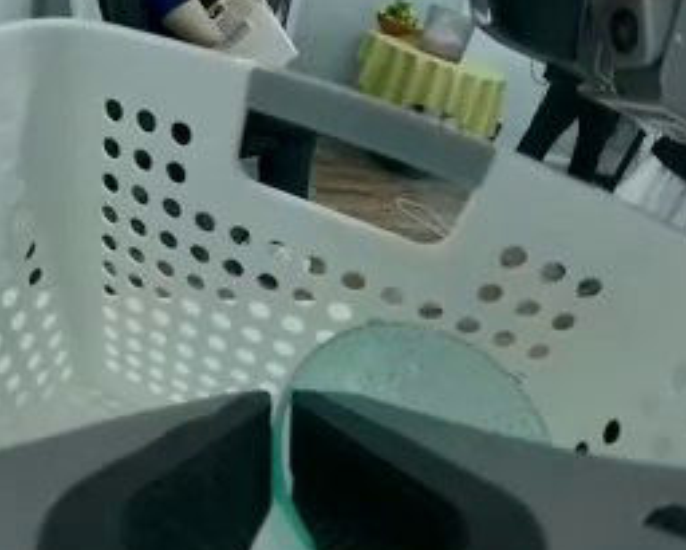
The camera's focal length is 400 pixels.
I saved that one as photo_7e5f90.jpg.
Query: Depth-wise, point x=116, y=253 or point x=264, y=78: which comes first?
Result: point x=264, y=78
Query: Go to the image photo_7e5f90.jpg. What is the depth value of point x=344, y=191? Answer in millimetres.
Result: 2305
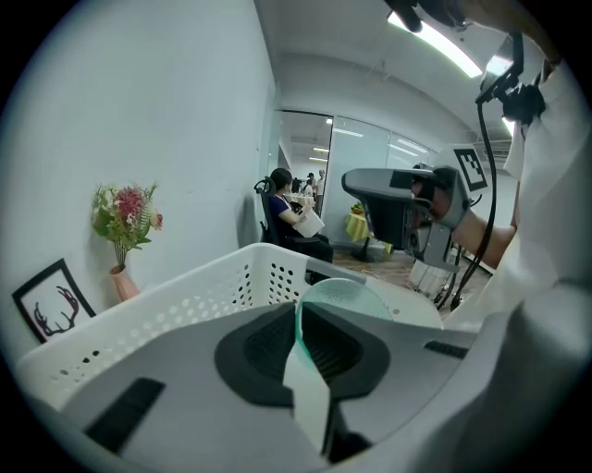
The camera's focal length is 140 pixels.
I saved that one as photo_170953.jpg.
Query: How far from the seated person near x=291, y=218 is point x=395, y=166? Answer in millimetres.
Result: 2479
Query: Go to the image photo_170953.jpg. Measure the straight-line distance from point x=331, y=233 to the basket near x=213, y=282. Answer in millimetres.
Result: 2605
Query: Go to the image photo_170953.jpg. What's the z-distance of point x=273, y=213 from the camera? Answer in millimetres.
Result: 1142
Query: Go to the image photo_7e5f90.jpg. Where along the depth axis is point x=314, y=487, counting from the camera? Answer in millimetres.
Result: 101
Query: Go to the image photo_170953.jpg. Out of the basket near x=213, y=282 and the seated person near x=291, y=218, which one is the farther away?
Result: seated person
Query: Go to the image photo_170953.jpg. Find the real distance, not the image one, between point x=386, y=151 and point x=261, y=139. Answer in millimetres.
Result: 2223
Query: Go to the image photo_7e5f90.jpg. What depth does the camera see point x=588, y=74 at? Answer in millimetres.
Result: 167
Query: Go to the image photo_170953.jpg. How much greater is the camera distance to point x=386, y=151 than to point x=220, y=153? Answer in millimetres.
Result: 1406
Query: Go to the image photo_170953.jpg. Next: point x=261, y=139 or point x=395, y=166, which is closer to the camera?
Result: point x=261, y=139
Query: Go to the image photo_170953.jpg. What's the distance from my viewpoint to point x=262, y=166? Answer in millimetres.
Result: 1563
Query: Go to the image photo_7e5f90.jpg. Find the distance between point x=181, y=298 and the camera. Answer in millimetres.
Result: 182
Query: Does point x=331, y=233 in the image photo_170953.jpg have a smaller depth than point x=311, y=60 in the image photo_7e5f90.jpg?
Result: No.
